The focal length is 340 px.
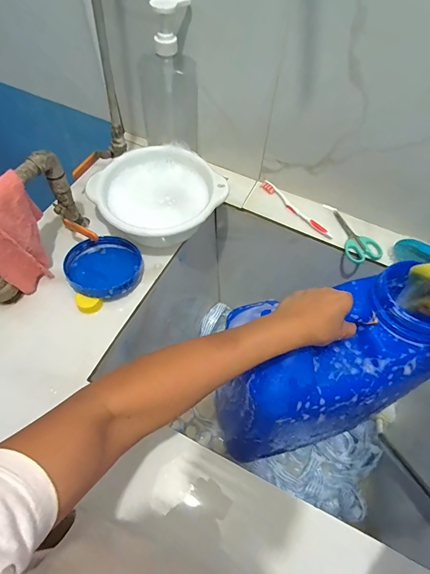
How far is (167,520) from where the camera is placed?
1.395ft

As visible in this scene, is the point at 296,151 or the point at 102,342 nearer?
the point at 102,342

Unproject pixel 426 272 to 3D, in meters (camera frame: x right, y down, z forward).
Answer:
(0.286, -0.020, 0.464)

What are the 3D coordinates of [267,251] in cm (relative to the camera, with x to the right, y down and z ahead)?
(14.3, -9.7, 93.4)

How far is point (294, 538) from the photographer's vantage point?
414 millimetres

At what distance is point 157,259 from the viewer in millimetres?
604

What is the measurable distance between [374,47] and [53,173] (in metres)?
0.484

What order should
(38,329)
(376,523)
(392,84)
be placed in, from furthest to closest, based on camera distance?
(376,523) → (38,329) → (392,84)

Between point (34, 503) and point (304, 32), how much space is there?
596 millimetres

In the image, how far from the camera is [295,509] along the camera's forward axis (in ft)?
1.401

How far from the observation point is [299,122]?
1.897ft

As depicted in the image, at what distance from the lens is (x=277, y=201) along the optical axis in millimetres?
685

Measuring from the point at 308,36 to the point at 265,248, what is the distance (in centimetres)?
51.5

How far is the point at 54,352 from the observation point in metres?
0.537

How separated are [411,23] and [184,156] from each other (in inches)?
14.83

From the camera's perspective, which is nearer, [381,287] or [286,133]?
[381,287]

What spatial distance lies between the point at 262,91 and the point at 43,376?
569 mm

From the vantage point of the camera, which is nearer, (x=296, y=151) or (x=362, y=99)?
(x=362, y=99)

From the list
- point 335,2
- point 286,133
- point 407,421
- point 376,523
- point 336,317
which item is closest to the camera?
point 336,317

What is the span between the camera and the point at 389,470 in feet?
2.404

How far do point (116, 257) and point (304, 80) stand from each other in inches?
16.17

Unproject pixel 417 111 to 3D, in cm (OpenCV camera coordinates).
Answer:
(28.8, -24.9, 48.8)

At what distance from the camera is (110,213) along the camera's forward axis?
1.843 ft
